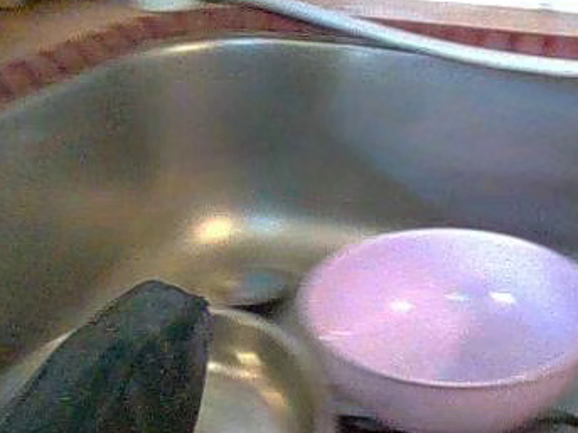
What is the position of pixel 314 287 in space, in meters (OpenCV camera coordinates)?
(0.014, 0.037, 0.349)

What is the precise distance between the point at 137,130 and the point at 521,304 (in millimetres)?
248

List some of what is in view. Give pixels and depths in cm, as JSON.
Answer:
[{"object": "small bowl", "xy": [450, 320], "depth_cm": 35.3}]

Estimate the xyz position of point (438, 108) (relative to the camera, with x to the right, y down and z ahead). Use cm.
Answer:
(9.1, -6.5, 40.4)

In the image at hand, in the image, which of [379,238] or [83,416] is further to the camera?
[379,238]

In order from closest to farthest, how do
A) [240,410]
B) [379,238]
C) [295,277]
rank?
1. [240,410]
2. [379,238]
3. [295,277]

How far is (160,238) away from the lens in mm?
448

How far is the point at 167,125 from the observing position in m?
0.438

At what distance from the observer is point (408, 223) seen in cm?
44.4

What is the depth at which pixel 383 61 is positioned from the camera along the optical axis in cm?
40.7

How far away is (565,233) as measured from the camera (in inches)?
15.77

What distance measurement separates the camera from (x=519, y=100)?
0.380m

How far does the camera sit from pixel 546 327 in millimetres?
321

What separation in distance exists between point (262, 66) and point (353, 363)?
8.71 inches

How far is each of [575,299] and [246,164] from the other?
23.2cm

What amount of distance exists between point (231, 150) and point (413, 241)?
141 mm

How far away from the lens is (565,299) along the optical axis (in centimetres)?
32.8

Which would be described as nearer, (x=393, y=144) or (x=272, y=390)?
(x=272, y=390)
